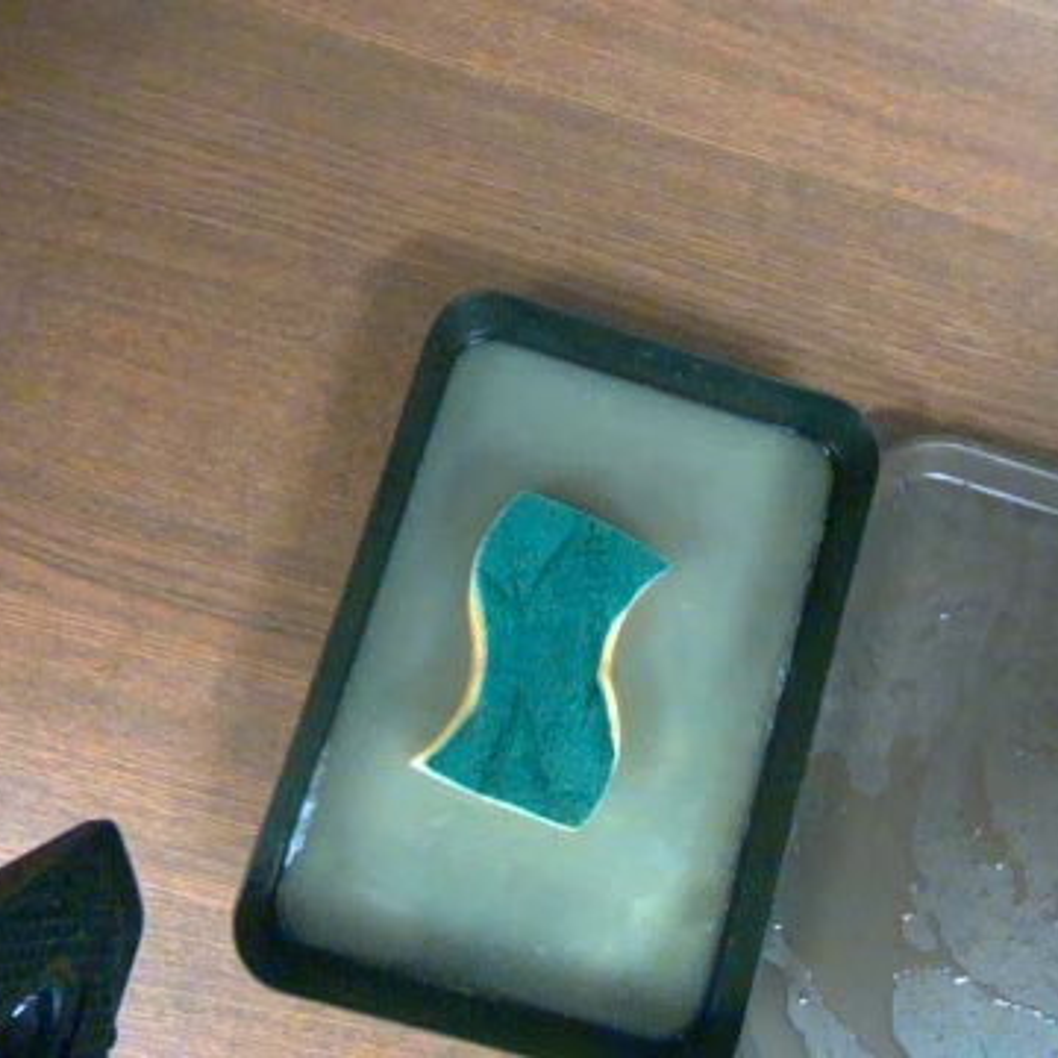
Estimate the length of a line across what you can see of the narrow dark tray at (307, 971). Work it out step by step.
Actual span ≈ 19.3 cm
Edge pixels: (332, 627), (807, 752)
Span in the image = √((807 − 332)² + (752 − 627)²) = 491 px
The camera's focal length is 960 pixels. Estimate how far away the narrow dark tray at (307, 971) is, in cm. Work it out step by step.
Distance from the camera = focal length × actual span / span in the image = 960 × 19.3 / 491 = 37.7 cm
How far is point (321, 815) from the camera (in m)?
0.370
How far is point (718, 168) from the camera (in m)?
0.447
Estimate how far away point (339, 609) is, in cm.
35.5
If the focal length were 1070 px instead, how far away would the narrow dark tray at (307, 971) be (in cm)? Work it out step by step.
Distance from the camera = focal length × actual span / span in the image = 1070 × 19.3 / 491 = 42.1 cm
